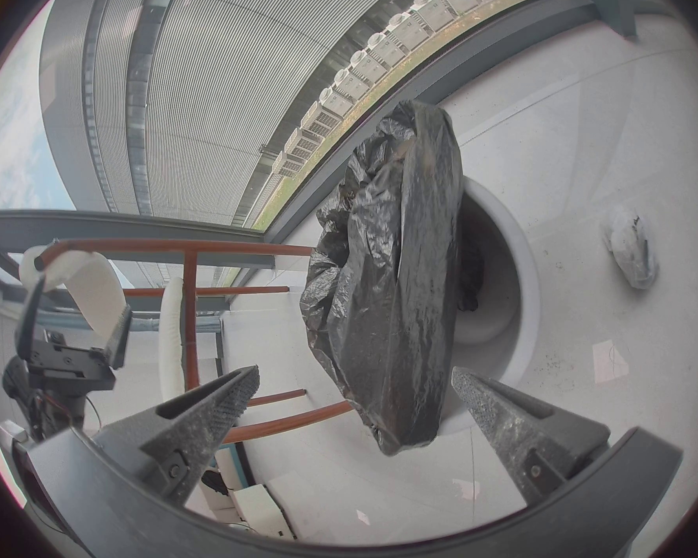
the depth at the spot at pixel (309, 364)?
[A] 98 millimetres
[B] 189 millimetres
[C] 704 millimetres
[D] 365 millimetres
C
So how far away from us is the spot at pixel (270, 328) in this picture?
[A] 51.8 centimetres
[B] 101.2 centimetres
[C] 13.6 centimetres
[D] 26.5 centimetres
B
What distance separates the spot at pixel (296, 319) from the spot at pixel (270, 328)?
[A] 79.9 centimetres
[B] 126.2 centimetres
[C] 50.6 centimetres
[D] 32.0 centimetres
D
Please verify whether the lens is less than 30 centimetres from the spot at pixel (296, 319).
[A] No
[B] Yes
A
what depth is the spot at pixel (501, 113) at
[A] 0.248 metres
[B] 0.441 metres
A
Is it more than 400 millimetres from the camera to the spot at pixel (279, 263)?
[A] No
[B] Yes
B
